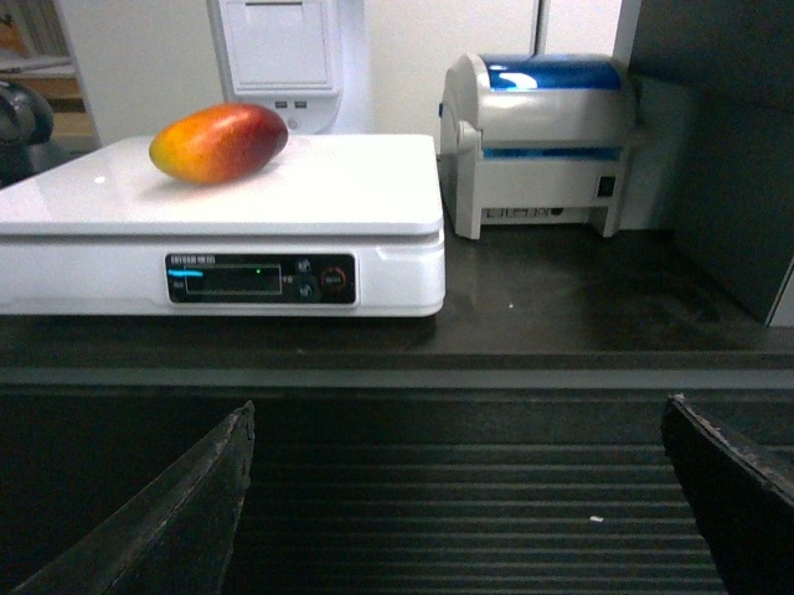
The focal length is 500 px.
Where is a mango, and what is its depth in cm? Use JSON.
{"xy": [220, 141], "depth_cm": 37.9}
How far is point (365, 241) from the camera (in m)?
0.340
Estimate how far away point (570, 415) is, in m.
0.378
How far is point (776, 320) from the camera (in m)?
0.375
